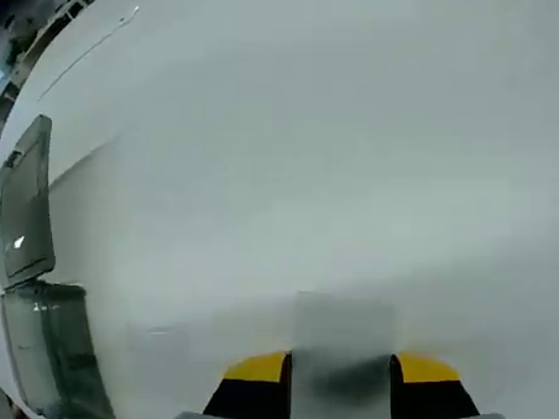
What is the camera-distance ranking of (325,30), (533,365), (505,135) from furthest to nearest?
(325,30) > (505,135) > (533,365)

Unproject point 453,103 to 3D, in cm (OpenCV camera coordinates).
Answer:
(10.9, -7.5, 13.4)

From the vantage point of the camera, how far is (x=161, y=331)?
135mm

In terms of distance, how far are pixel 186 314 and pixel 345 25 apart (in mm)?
237

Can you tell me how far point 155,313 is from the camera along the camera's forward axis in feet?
0.45

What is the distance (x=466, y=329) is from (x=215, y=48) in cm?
27.0

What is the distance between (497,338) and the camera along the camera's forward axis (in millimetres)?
92

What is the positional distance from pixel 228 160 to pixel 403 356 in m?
0.14

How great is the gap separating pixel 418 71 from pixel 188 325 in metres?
0.22

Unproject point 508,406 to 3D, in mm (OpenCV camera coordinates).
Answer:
(132, 117, 74)

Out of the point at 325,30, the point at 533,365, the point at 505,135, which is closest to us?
the point at 533,365

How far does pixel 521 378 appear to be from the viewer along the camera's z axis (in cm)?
7.8

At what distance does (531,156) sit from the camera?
113 mm

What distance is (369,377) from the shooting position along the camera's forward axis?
0.10m

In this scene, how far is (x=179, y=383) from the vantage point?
0.407 ft

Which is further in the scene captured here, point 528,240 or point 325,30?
point 325,30

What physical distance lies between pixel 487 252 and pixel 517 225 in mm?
30

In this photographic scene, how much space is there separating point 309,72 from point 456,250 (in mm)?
145

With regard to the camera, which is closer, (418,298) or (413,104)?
(418,298)

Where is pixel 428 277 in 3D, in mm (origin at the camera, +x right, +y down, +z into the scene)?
(74, 33, 111)

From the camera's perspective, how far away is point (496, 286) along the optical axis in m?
0.10

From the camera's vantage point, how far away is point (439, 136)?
0.426ft

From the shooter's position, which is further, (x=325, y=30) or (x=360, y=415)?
(x=325, y=30)
